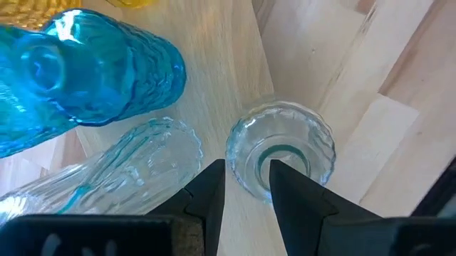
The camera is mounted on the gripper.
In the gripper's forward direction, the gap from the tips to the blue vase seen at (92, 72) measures 15 millimetres.
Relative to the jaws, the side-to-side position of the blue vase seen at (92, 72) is 75 millimetres to the left.
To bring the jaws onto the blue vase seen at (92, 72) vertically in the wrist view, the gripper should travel 44 millimetres up.
